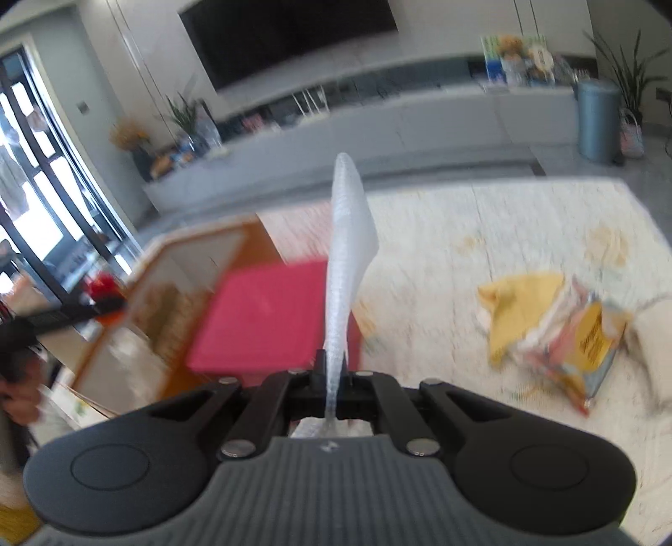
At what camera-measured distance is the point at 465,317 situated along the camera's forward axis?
1.062ft

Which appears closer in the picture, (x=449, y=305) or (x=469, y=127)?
(x=449, y=305)

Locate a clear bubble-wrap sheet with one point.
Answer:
(347, 261)

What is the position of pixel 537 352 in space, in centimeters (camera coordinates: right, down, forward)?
(18.2, 6.2, 23.4)

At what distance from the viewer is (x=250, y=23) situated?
129.9 cm

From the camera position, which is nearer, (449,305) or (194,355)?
(194,355)

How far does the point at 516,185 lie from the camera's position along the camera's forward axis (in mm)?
454

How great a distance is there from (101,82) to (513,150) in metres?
3.179

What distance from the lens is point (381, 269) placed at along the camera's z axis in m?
0.424

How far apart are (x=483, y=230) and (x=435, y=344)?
198mm

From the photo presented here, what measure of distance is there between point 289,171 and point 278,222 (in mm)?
1400

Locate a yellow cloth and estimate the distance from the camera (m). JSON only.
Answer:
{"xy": [521, 311], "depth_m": 0.273}

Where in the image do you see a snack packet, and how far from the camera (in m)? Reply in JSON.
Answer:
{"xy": [588, 345], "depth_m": 0.205}

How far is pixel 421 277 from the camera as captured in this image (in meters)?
0.388

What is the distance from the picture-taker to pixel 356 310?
38.8 cm

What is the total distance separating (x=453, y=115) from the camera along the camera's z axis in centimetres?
135.7

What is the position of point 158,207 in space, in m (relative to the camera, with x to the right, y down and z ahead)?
(-1.557, -0.666, 2.435)

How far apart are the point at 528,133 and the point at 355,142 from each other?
0.964m

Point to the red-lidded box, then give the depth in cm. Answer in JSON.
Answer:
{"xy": [269, 315], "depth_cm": 23.8}

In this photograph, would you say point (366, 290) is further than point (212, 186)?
No

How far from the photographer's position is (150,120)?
6.598ft
